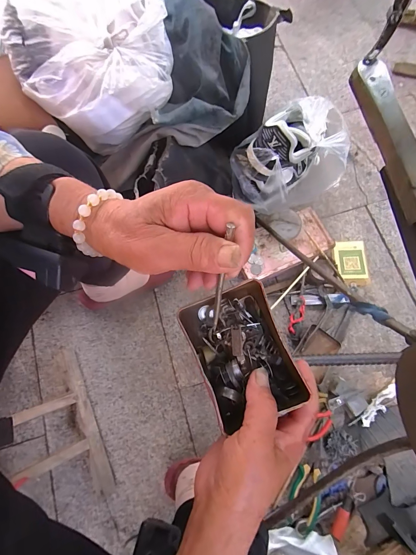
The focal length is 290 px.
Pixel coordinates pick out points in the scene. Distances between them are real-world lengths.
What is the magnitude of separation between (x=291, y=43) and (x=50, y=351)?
43.82 inches

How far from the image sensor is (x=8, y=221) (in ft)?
0.780

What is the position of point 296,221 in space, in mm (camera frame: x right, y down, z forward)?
(202, -127, 660)

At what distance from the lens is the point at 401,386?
27.5 centimetres

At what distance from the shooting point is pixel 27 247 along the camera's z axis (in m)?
0.237

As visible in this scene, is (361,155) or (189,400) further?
(361,155)

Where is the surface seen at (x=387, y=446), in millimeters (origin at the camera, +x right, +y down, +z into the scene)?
(215, 203, 344)

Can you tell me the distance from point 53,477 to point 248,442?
602 mm

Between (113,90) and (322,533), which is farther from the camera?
(322,533)

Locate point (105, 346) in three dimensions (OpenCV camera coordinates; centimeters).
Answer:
(-23.9, 16.2, 67.3)

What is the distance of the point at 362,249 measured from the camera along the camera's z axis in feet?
2.290

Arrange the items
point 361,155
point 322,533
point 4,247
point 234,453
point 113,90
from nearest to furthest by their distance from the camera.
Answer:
point 234,453
point 4,247
point 113,90
point 322,533
point 361,155

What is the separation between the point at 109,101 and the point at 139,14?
18.3 cm

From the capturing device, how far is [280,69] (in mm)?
848

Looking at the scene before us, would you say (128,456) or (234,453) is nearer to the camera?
(234,453)

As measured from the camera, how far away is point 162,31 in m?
0.530

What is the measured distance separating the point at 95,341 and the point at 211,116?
0.544 meters

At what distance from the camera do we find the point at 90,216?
0.655 ft

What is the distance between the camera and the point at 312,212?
0.696 m

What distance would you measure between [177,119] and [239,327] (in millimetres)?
439

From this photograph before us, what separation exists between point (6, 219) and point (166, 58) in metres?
0.464

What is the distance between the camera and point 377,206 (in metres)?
0.743

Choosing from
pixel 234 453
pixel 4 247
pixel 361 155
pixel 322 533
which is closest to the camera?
pixel 234 453
